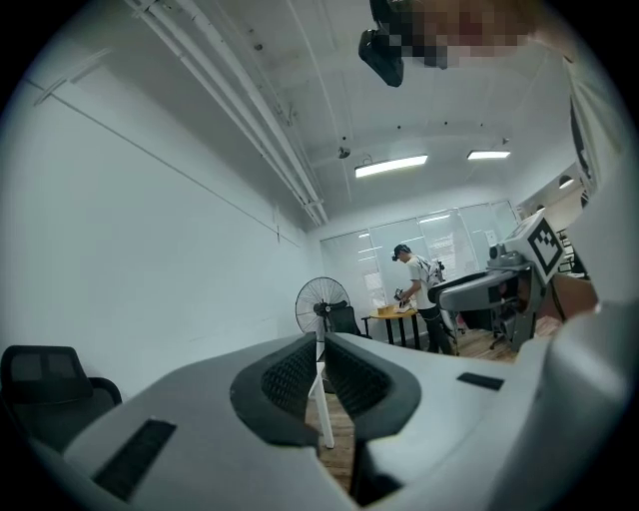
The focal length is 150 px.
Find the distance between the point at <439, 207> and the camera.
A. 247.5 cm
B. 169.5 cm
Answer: A
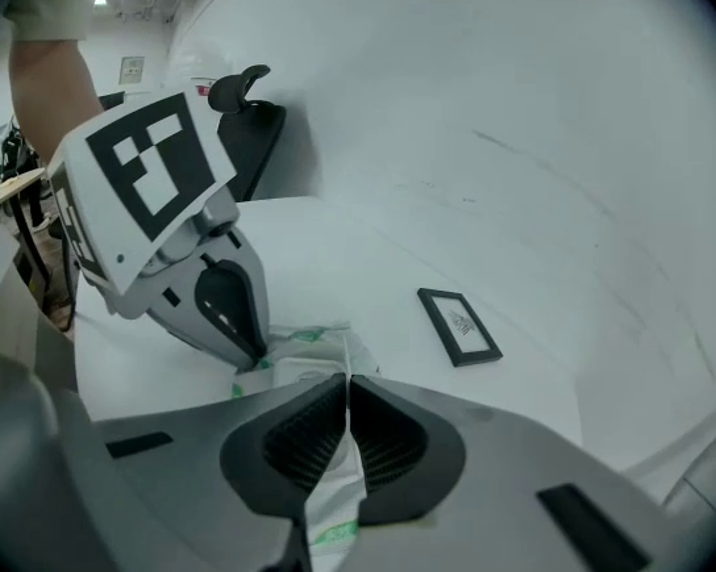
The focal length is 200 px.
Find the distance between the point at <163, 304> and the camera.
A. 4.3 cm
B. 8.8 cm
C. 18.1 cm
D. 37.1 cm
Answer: B
